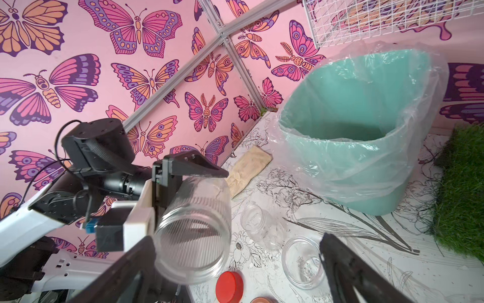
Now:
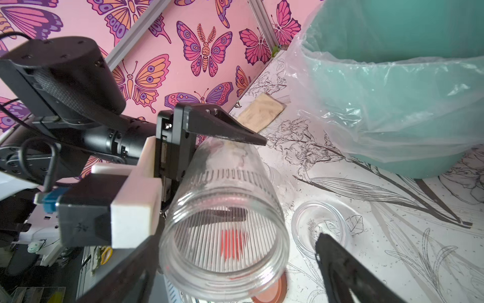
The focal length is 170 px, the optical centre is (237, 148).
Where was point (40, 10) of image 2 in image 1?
[83, 88]
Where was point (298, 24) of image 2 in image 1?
[279, 94]
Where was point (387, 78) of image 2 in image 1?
[327, 148]
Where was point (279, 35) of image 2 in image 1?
[265, 100]
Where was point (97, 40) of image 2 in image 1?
[121, 107]
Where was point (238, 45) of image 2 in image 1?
[233, 108]
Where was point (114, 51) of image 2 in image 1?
[134, 115]
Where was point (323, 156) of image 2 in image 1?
[306, 199]
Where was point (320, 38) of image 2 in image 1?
[291, 116]
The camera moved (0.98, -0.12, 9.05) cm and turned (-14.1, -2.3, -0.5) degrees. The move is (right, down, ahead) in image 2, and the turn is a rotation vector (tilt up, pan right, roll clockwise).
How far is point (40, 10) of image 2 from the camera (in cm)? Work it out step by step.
In image 1: (83, 88)
Lens distortion: small, but non-square pixels can throw off triangulation
Depth by eye ≈ 41.7 cm
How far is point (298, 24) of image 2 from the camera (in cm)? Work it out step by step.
In image 1: (279, 94)
Lens distortion: small, but non-square pixels can throw off triangulation
Depth by eye ≈ 61.2 cm
